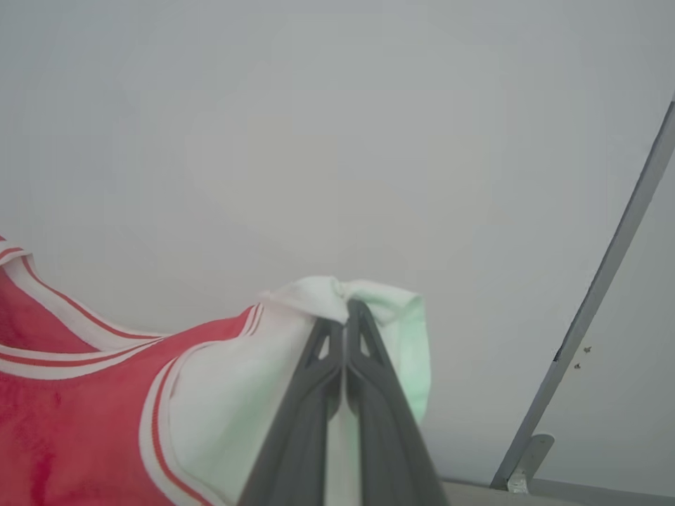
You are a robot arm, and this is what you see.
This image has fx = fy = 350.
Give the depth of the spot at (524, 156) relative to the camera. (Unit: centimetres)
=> 38.7 centimetres
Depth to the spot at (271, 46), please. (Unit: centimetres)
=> 35.8 centimetres
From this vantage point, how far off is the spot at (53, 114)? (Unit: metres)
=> 0.422 metres
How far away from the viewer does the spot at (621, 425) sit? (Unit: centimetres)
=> 60.0 centimetres
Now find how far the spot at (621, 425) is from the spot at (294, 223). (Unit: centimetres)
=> 67.3 centimetres
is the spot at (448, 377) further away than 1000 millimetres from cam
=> no
